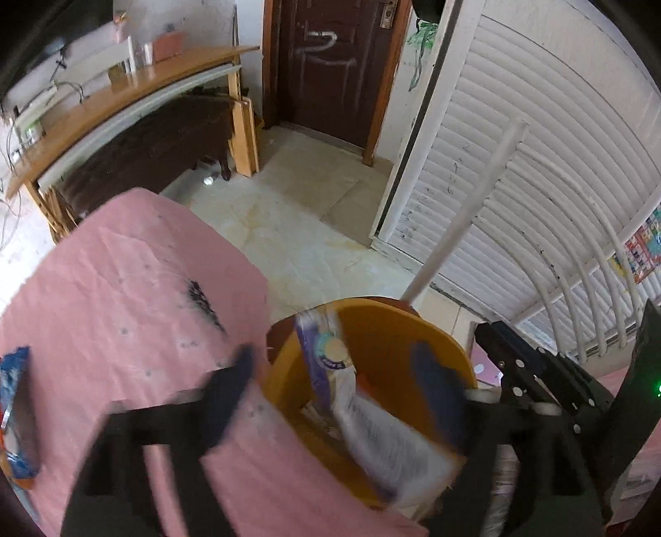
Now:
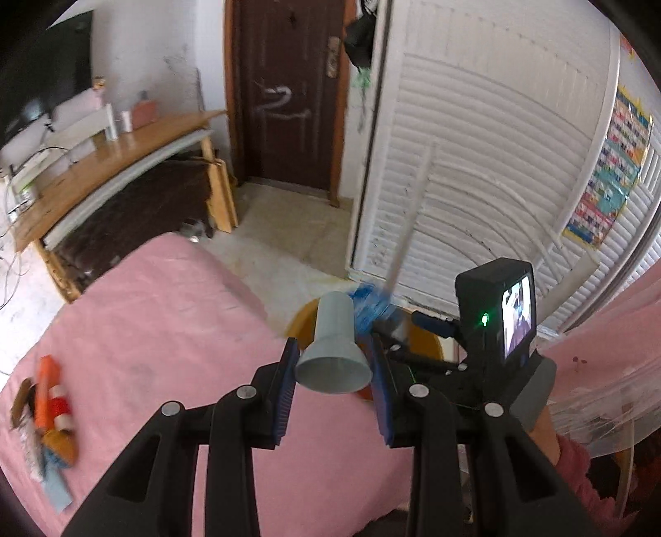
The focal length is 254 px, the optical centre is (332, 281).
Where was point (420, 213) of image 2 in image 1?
[484, 205]
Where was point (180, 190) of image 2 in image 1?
[197, 127]
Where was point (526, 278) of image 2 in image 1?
moved
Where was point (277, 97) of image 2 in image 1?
[320, 41]
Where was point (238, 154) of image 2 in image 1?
[270, 96]
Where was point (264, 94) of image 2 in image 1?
[306, 36]
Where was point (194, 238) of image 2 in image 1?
[209, 180]
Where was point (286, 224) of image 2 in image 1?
[312, 176]
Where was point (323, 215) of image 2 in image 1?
[353, 172]
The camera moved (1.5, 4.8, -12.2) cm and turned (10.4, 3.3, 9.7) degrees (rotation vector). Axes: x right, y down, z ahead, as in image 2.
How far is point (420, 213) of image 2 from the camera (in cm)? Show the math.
Same point in image 1: (484, 205)
Lens distortion: too large to triangulate
Estimated depth: about 46.6 cm
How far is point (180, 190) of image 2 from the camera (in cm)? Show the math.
Same point in image 1: (197, 127)
Lens distortion: too large to triangulate
Estimated depth: about 100.0 cm
